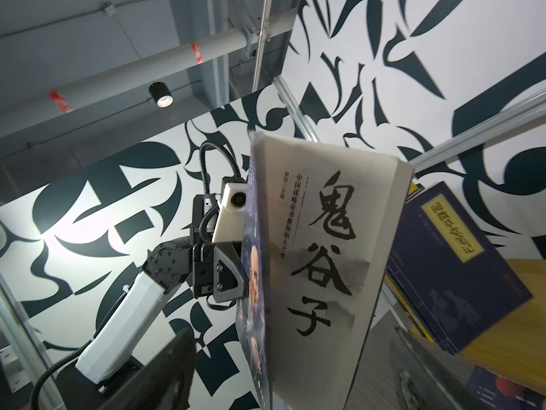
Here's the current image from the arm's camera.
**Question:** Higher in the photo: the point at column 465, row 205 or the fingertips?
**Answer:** The point at column 465, row 205

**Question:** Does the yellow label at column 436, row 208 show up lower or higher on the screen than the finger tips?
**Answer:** Higher

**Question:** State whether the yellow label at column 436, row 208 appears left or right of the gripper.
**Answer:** Right

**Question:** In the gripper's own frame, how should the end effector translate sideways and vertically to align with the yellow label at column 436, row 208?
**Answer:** 20.4 centimeters right; 6.4 centimeters down

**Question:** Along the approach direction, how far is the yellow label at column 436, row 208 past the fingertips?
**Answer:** 23.9 centimeters

